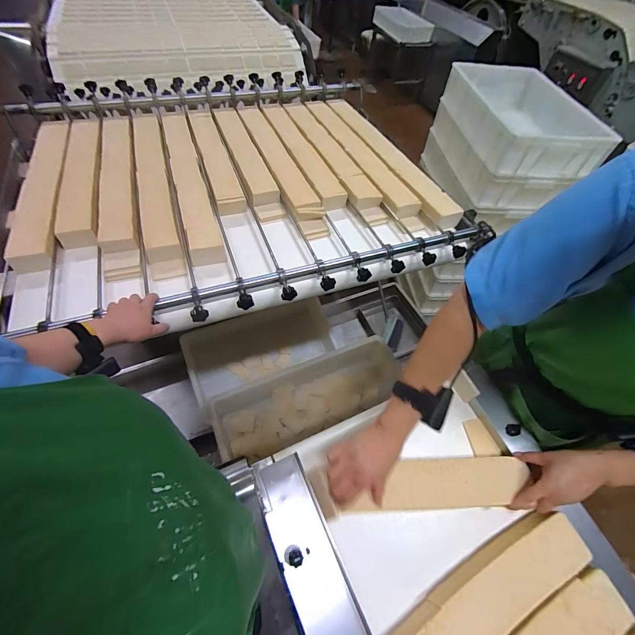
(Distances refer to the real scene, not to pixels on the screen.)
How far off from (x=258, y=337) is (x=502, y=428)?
122.8 cm

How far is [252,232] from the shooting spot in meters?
0.928

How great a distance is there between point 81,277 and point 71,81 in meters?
1.192

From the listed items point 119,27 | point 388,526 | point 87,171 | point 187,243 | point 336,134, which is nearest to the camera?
point 388,526

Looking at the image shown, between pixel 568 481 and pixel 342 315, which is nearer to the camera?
pixel 568 481

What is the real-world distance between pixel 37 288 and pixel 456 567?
39.20 inches

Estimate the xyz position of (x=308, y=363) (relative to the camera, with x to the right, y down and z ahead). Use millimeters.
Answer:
(-32, 164, 1211)

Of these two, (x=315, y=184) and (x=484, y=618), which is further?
(x=315, y=184)

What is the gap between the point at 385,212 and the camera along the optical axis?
97.7cm

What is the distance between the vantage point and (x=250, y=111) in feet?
4.068

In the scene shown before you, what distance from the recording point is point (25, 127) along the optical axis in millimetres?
1071

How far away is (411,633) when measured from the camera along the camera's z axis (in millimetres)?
494

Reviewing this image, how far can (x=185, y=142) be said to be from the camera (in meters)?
1.094

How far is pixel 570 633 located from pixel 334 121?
1413 mm

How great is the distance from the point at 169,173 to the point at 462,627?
120.1 centimetres

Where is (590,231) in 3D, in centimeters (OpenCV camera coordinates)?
(32.0, -10.1, 39.3)

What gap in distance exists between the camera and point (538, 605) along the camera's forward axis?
0.524 m

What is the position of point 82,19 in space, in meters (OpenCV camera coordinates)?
(-1.189, -1.509, 1.662)

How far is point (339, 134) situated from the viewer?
1158 mm

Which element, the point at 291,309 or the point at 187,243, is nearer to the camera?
the point at 187,243

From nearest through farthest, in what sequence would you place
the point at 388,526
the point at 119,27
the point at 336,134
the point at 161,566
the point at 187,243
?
the point at 161,566, the point at 388,526, the point at 187,243, the point at 336,134, the point at 119,27

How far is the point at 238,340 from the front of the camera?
1.697 meters

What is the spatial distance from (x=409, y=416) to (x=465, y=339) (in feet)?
0.500
